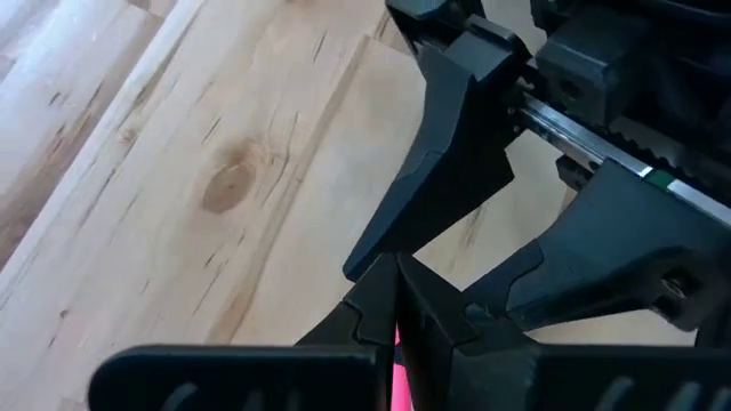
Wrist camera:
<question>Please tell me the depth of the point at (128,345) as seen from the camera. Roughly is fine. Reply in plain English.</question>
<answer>6 inches, roughly.</answer>
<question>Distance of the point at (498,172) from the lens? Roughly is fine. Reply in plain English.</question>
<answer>It's about 6 inches away.</answer>
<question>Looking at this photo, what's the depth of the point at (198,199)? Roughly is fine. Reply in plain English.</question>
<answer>Somewhere near 7 inches.</answer>
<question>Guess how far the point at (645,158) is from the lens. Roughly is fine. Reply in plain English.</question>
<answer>Close to 4 inches.</answer>
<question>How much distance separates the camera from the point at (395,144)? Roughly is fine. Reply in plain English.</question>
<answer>7 inches.</answer>
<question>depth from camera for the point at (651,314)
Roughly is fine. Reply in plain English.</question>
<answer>The point at (651,314) sits about 8 inches away.</answer>
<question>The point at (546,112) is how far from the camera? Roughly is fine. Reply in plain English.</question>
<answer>Looks like 5 inches.</answer>
